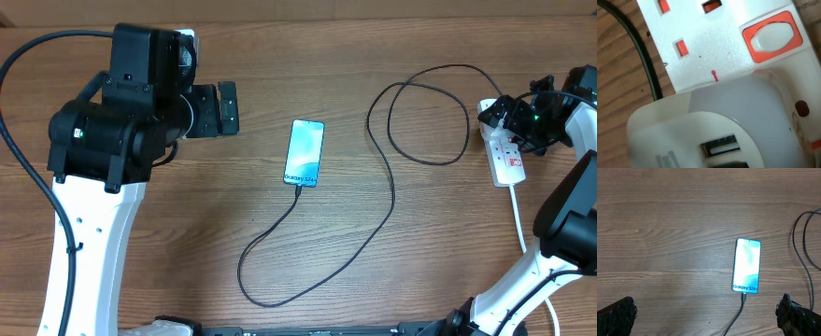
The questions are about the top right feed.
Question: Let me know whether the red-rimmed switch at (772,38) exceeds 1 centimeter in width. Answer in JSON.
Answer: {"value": true}

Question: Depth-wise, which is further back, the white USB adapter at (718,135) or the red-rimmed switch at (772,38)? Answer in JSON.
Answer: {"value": "red-rimmed switch"}

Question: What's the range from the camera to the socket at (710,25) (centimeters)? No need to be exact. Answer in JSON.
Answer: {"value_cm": 11}

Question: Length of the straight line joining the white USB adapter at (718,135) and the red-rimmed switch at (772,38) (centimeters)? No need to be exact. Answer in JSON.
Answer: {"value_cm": 5}

